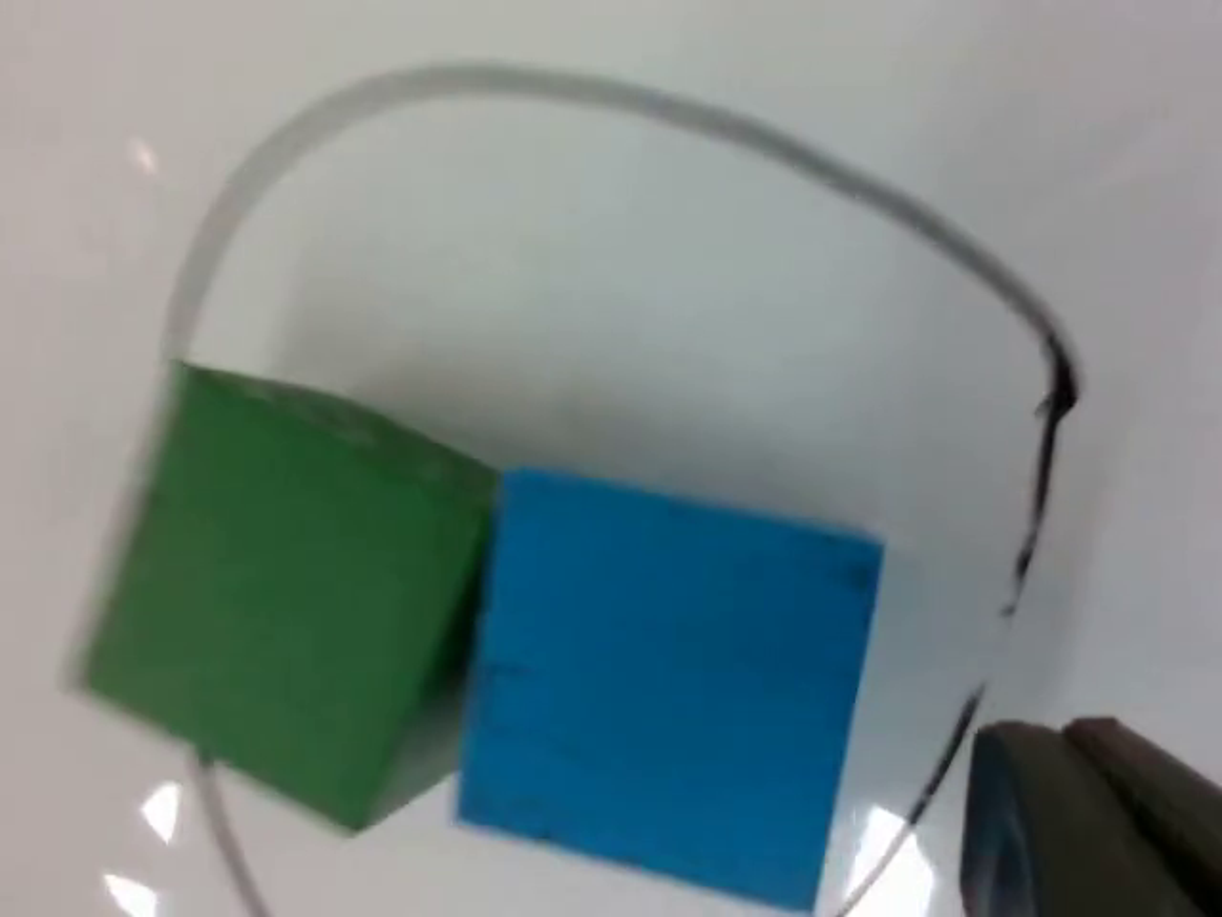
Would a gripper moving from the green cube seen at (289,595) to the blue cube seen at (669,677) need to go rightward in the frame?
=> Yes.
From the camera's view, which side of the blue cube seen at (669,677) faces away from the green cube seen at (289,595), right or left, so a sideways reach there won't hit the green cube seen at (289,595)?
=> Right.
